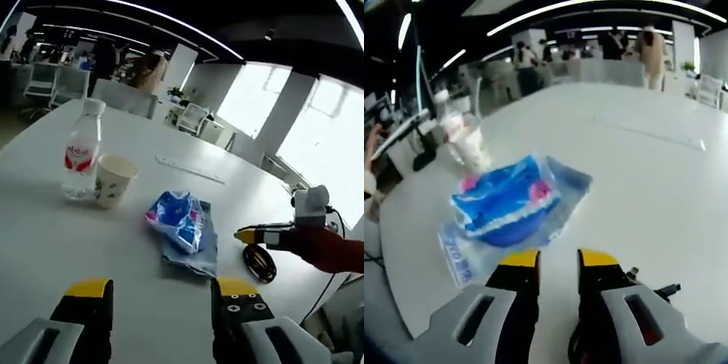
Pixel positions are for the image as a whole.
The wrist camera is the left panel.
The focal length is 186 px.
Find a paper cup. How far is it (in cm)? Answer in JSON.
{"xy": [113, 180], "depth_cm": 28.4}
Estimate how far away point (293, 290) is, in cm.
34.3
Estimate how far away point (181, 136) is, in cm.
102.2
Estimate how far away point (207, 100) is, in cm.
463.4
